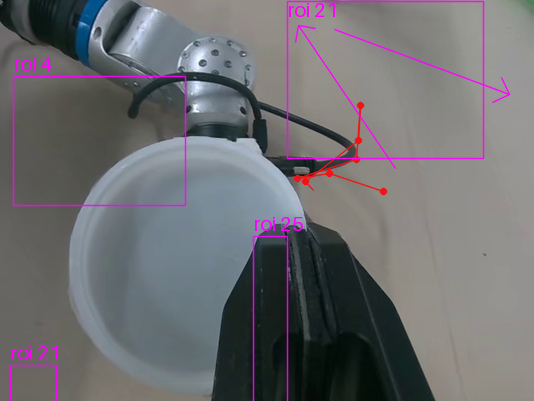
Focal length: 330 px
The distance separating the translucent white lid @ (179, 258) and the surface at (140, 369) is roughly 3.3 cm.
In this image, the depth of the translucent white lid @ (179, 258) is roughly 10.6 cm.
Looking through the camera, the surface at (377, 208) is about 28.3 cm away.
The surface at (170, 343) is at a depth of 9.4 cm.
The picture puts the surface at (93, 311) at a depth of 8.5 cm.
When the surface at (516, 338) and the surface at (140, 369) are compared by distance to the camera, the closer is the surface at (140, 369).
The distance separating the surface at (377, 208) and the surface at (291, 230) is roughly 22.0 cm.
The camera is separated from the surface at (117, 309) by 9.1 cm.
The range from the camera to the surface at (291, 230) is 8.1 cm.
